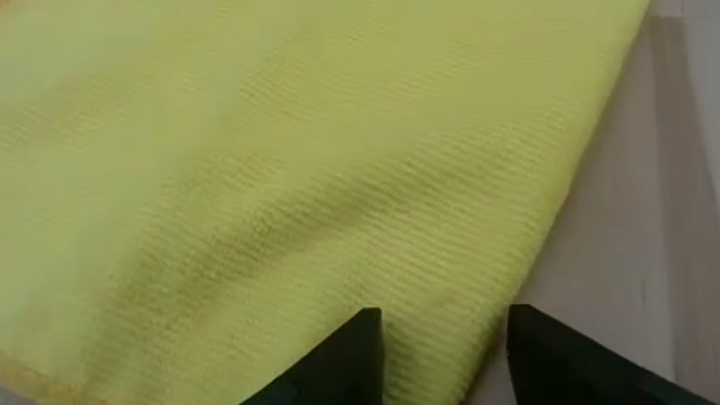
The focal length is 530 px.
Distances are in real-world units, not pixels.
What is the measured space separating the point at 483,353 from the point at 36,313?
102 mm

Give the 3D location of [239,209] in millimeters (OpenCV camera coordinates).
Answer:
(-28, 2, 127)

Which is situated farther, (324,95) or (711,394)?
(324,95)

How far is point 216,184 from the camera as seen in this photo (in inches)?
5.18

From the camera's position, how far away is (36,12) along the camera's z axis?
0.174 metres

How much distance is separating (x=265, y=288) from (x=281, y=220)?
1.6 cm

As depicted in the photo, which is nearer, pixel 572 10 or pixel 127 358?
pixel 127 358

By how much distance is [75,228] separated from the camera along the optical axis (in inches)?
5.24

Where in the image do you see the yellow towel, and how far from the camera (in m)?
[277, 184], 0.128 m

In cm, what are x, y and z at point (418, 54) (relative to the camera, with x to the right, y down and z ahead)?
(1.6, -3.9, 14.2)

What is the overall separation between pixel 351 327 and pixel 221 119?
7.4 centimetres

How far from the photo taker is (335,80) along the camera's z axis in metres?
0.142

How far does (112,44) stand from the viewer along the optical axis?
0.161 meters

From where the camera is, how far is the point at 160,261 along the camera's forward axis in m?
0.124

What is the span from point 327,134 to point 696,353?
0.312 ft

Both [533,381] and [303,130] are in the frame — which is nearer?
[533,381]

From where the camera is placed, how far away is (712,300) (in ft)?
0.338

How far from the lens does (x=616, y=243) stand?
0.113 metres
